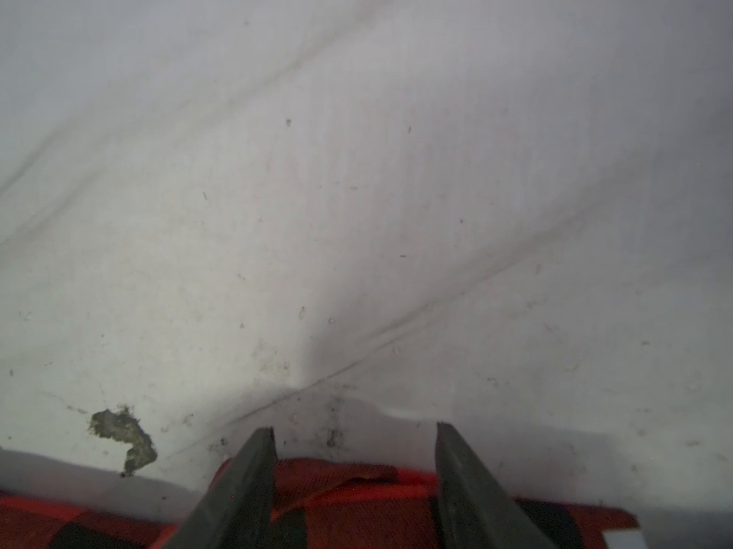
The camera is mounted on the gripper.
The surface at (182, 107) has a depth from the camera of 11 centimeters.
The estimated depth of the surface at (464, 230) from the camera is 10 centimeters.
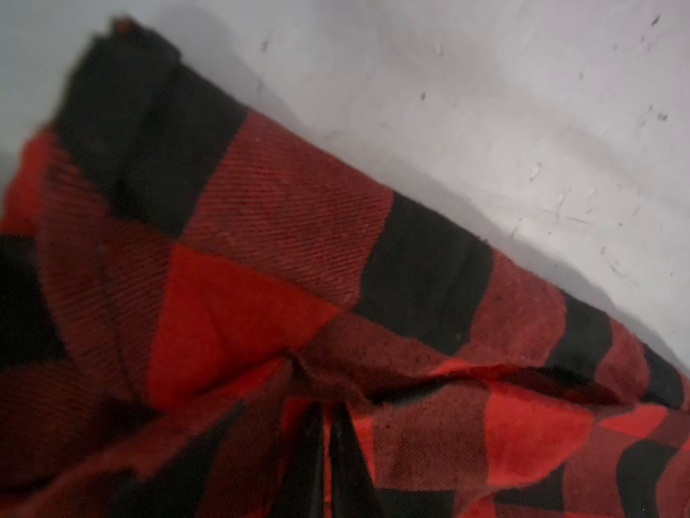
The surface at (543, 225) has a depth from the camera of 11 centimeters.
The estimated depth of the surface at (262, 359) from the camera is 7 centimeters.
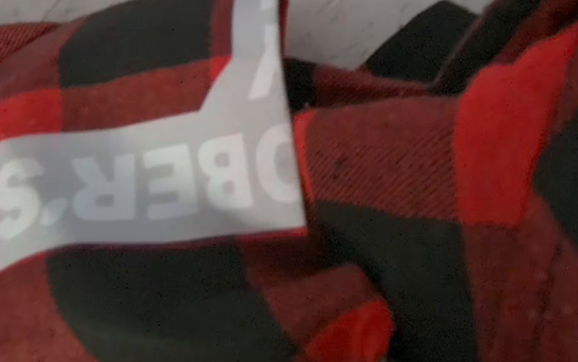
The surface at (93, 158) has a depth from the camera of 12 centimeters.
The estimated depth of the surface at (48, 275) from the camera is 12 centimeters.
